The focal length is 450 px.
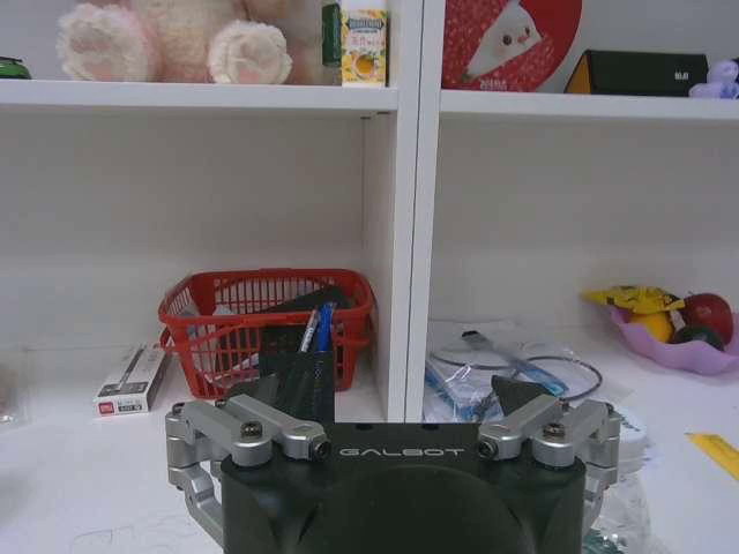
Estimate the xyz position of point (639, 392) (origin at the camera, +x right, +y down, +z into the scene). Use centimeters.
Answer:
(35.2, 14.5, 57.4)

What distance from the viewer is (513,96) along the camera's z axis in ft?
1.343

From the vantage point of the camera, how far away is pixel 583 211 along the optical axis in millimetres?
709

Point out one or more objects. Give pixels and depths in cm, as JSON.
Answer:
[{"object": "small white box", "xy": [131, 380], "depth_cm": 54.2}, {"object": "black pen holder", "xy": [298, 375], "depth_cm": 43.3}, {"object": "red basket", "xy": [208, 320], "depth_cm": 48.9}]

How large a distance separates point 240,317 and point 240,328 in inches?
0.49

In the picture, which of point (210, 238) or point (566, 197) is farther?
point (566, 197)

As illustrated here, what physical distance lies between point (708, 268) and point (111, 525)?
922 mm

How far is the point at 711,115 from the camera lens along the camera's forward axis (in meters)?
0.439

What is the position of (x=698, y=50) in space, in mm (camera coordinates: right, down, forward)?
(483, -334, 648)

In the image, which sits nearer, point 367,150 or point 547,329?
point 367,150

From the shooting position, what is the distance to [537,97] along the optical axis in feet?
1.351

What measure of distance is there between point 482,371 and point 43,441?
0.474 m

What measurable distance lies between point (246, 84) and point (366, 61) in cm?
11.8

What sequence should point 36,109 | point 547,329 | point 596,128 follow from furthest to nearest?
point 547,329 > point 596,128 > point 36,109

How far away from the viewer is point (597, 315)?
30.19 inches

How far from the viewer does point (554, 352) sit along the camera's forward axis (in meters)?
0.615

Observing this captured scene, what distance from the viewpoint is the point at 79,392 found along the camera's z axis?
21.82 inches

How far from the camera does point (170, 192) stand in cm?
62.1
